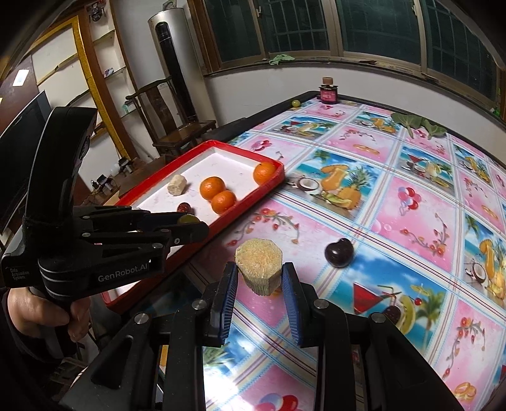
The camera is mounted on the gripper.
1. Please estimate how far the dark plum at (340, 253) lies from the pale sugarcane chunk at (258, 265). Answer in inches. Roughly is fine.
4 inches
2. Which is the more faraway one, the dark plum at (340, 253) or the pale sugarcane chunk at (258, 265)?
Farther: the dark plum
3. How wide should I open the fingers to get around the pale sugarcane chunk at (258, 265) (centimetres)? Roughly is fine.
The pale sugarcane chunk at (258, 265): about 3 centimetres.
